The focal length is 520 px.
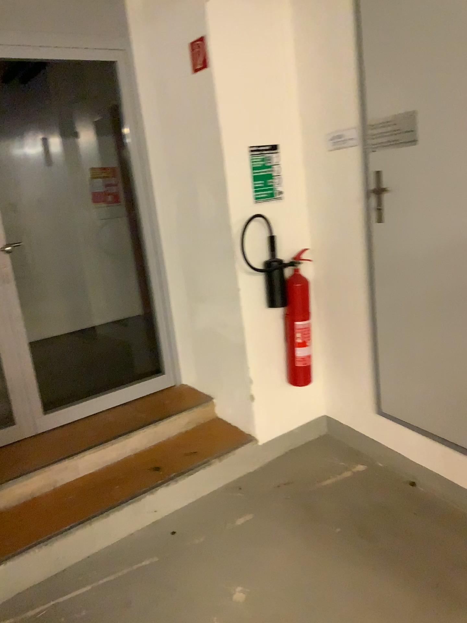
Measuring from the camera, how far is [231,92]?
8.21 ft

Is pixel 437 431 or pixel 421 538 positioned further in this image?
pixel 437 431

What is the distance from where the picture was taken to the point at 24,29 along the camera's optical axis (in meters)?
2.62

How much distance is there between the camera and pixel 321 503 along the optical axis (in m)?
2.45

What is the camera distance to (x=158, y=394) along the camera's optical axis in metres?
3.27

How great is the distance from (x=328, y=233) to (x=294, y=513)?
1.40 meters

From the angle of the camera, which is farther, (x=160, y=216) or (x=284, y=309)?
(x=160, y=216)

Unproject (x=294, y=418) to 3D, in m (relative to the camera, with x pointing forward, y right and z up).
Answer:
(3.00, 0.36, -0.66)

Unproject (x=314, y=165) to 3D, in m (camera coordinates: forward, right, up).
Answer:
(2.72, 0.43, 0.73)

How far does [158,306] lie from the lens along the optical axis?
3275 mm

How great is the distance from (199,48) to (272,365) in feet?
5.39

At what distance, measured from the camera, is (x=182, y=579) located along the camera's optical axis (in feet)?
6.84

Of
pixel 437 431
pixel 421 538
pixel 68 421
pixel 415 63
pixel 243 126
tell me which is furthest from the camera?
pixel 68 421

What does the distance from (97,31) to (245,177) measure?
3.88ft

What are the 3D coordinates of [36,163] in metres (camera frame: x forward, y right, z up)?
(4.86, -1.84, 1.33)

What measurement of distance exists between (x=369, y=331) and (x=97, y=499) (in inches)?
60.6

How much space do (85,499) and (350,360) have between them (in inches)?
59.4

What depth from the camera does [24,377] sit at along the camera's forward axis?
9.32ft

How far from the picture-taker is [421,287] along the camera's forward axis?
222 cm

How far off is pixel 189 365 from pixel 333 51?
194 cm

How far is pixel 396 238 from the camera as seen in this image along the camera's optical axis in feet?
7.50

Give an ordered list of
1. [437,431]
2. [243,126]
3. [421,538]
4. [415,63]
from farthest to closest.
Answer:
[243,126], [437,431], [421,538], [415,63]

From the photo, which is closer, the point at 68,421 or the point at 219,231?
the point at 219,231
